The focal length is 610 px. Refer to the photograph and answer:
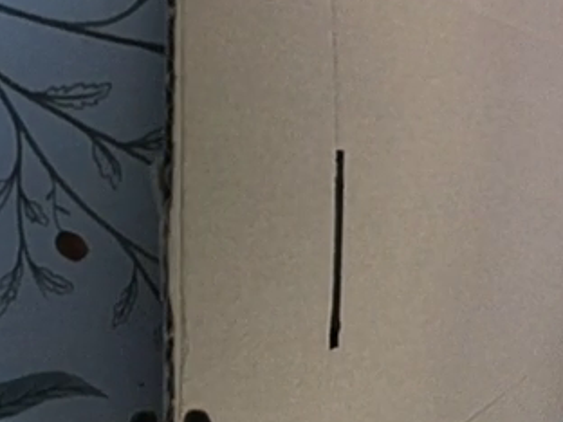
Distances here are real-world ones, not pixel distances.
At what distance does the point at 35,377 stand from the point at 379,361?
129 millimetres

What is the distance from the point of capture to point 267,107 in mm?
160

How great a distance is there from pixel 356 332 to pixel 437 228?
0.057 metres

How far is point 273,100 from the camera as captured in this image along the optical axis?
0.161 meters

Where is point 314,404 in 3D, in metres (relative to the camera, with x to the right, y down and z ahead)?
(0.012, 0.062, 0.191)

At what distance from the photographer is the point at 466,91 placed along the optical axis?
24.2 cm

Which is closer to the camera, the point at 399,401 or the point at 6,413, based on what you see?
the point at 6,413

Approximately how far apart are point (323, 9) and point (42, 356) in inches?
4.78

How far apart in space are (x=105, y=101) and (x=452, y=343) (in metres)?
0.189

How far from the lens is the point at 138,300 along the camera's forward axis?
13.9 centimetres

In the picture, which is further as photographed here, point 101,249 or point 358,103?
point 358,103

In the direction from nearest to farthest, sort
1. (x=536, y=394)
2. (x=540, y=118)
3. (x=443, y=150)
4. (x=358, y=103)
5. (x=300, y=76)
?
(x=300, y=76), (x=358, y=103), (x=443, y=150), (x=540, y=118), (x=536, y=394)

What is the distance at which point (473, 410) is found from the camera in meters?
0.288

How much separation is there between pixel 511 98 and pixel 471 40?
4.8 centimetres

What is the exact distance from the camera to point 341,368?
198 mm

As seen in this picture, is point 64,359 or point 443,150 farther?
point 443,150

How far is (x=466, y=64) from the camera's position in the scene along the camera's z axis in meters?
0.240

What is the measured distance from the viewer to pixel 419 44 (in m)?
0.213

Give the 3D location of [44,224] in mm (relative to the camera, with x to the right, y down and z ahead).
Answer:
(-48, 3, 119)

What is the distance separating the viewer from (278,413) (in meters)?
0.179

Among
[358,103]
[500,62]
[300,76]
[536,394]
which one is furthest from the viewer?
[536,394]

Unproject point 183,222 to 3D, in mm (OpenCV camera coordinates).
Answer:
(-23, 3, 142)

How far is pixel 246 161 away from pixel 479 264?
0.150 m
